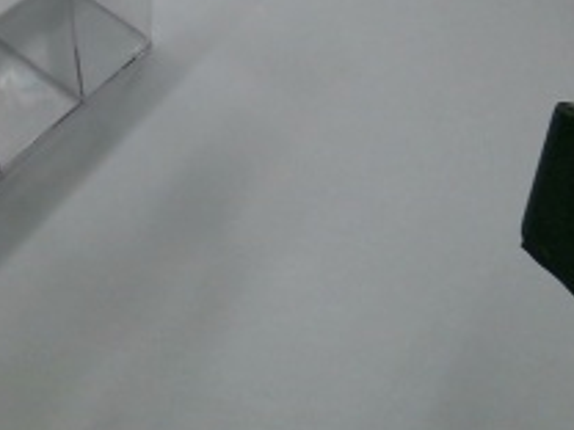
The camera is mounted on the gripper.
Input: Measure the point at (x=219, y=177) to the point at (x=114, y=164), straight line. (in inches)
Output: approximately 1.5 inches
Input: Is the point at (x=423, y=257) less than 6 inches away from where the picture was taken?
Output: no
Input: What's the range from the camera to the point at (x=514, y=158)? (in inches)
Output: approximately 9.5 inches
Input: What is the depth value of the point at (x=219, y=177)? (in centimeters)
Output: approximately 21.4 centimeters
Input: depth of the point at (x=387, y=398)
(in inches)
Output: approximately 7.5 inches
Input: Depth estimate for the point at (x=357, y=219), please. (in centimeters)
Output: approximately 21.7 centimeters
